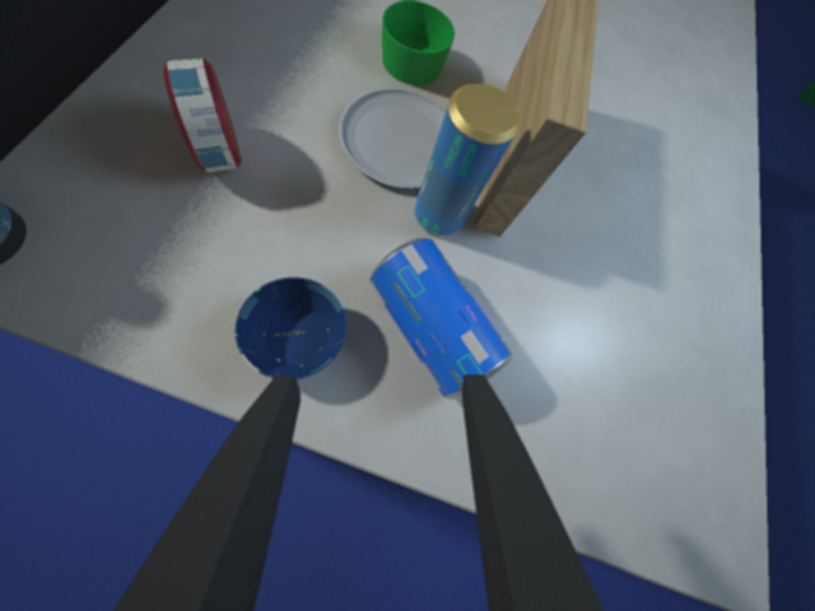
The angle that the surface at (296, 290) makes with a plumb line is 25 deg.
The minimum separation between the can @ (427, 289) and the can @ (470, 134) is 31 mm.
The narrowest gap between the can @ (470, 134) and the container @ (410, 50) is 147 mm.
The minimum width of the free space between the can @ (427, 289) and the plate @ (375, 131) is 80 mm.
